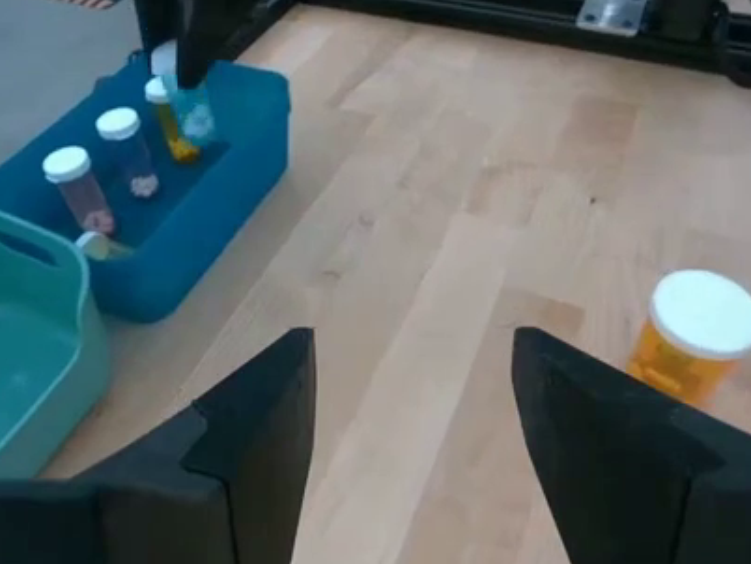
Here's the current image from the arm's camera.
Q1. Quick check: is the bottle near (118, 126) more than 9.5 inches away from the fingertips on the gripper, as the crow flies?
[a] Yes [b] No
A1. [a]

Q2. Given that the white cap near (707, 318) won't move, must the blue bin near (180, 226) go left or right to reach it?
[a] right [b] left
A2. [a]

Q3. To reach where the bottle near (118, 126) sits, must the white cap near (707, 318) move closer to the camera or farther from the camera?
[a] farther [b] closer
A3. [a]

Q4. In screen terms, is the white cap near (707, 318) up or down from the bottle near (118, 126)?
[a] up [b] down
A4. [b]

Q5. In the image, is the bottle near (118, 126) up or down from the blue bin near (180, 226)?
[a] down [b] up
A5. [b]

